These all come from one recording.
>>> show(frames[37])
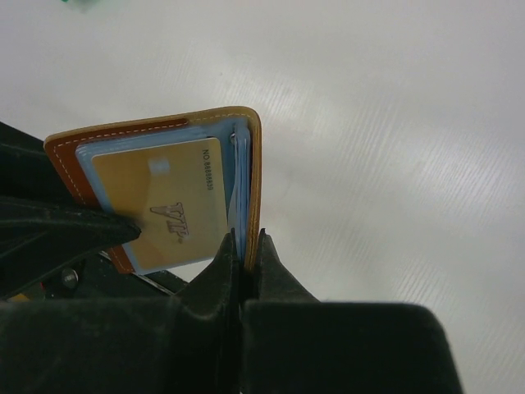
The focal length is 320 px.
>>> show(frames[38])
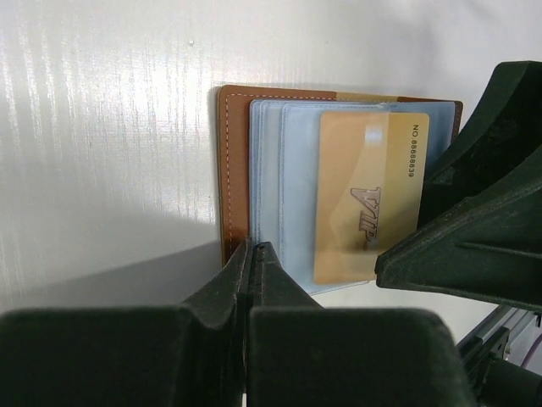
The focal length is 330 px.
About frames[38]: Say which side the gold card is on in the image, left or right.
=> Right.
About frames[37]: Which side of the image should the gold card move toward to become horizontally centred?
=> Right.
